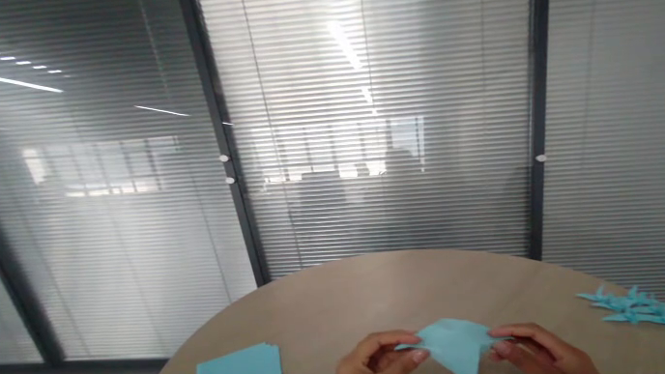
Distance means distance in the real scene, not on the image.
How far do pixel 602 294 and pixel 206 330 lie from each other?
0.750 meters

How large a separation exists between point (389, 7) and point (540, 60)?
4.240 ft

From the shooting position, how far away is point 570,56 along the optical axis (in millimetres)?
972

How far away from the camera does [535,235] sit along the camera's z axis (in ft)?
3.508

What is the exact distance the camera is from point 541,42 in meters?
0.961

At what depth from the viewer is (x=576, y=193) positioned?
3.338 feet

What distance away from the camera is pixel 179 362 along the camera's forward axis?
0.490m

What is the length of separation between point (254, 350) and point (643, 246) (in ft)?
4.412

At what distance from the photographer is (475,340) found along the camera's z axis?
0.887 ft

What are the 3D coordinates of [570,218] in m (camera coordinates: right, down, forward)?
(0.877, 0.148, 1.017)

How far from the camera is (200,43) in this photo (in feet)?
3.788

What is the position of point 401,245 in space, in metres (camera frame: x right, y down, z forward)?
(0.431, 0.482, 1.852)

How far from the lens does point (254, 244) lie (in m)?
1.286

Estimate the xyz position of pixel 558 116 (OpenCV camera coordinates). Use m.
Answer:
(0.776, -0.324, 0.998)

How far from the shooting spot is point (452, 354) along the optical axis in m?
0.262

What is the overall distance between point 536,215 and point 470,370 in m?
1.033
